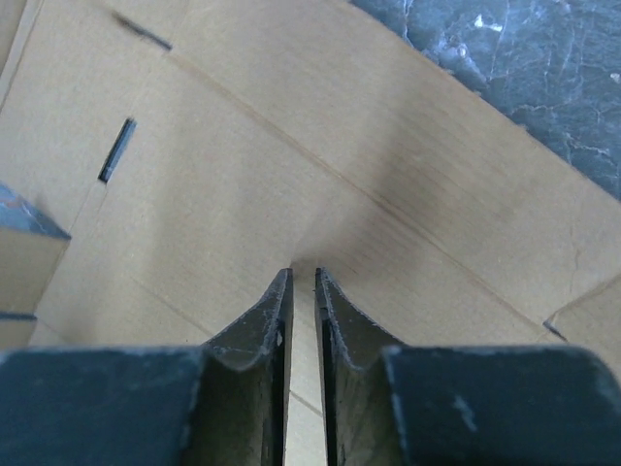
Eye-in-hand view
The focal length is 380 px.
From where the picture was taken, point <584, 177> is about 13cm away.
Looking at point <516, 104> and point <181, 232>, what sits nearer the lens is point <516, 104>.
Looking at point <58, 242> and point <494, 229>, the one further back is point <58, 242>.
